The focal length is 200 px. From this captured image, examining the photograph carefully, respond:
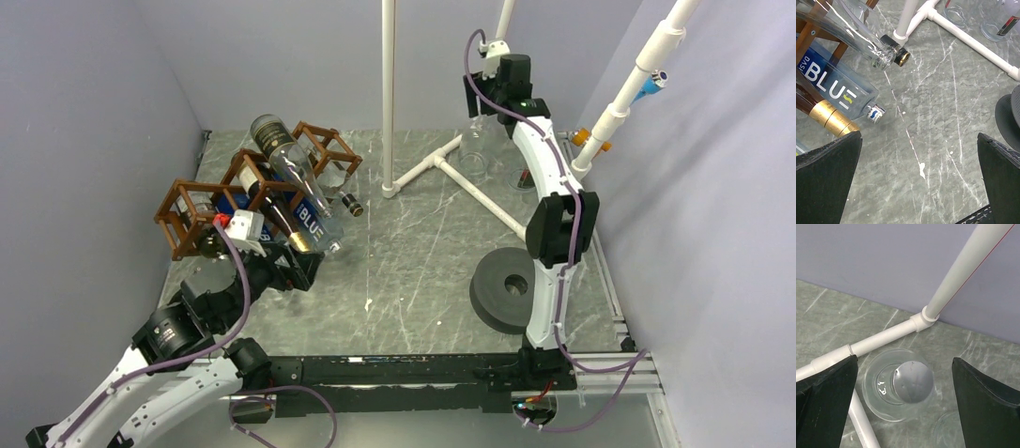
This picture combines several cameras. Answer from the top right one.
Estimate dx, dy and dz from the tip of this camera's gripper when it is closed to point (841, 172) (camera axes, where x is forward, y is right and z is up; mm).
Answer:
(-30, -46, -17)

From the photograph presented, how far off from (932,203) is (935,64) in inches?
14.07

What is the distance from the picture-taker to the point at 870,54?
250 millimetres

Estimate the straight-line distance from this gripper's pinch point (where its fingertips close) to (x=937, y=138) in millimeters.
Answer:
323

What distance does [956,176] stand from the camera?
435 mm

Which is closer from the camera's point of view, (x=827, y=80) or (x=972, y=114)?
(x=827, y=80)

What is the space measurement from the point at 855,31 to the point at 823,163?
193 millimetres

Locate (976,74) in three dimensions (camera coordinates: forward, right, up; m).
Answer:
(0.593, 0.207, 0.114)

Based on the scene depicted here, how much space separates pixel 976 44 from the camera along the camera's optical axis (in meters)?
0.616

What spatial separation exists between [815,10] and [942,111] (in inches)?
13.42

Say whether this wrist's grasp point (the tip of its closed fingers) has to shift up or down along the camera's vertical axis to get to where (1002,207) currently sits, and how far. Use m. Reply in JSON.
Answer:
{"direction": "down", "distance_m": 0.029}

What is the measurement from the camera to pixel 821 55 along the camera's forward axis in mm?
354

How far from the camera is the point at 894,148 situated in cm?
42.4

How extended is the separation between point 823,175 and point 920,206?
334 millimetres

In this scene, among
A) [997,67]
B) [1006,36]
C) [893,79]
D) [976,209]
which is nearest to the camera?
[976,209]

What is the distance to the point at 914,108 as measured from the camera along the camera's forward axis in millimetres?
480

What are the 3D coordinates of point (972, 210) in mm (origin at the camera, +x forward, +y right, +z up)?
(412, 137, -208)

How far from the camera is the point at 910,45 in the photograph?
56.6 centimetres

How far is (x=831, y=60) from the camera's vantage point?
362 millimetres

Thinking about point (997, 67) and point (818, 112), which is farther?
point (997, 67)

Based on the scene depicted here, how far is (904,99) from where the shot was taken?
0.483m

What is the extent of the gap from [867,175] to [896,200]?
0.238ft

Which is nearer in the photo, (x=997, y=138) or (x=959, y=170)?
(x=959, y=170)

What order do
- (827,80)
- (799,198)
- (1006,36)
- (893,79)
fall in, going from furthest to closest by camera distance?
(1006,36) → (893,79) → (827,80) → (799,198)

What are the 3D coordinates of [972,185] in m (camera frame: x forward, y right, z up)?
(0.437, 0.146, -0.163)

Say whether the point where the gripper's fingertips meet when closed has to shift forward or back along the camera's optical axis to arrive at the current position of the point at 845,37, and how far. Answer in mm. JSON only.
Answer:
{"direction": "forward", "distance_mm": 102}

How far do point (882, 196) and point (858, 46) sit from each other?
0.269 m
